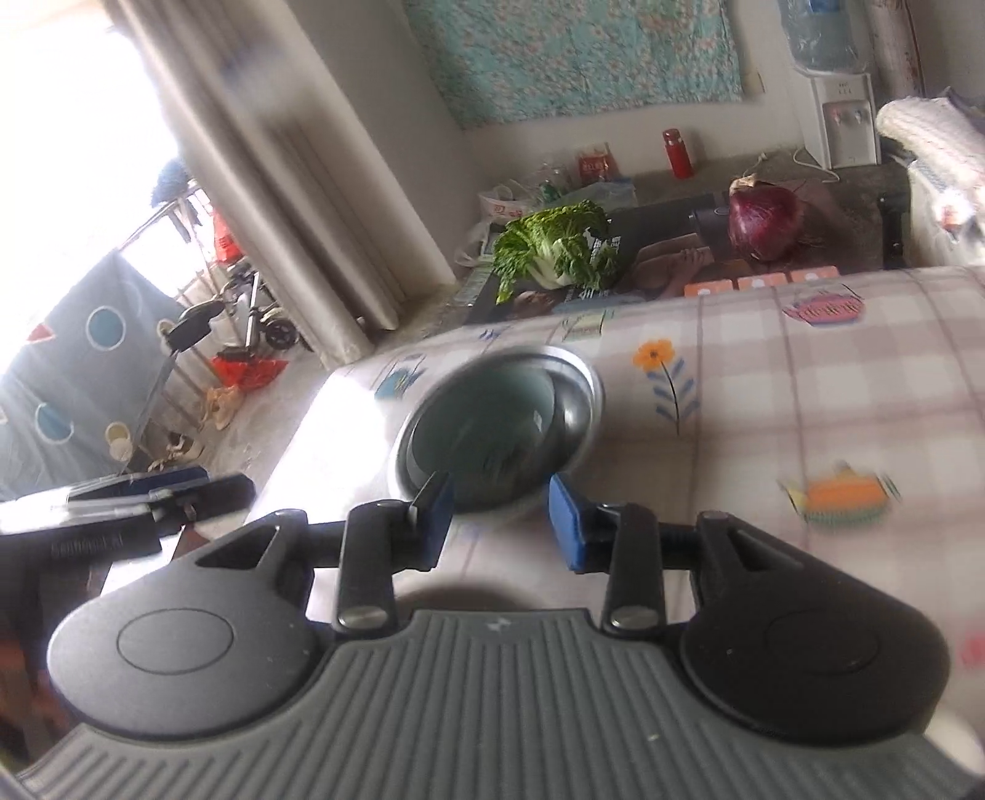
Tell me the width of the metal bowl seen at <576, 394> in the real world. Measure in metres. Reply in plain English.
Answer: Best guess: 0.165 meters.
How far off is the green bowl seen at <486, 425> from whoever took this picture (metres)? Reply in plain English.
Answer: Maybe 0.335 meters.
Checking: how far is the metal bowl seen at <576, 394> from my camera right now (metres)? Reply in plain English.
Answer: Roughly 0.309 meters.
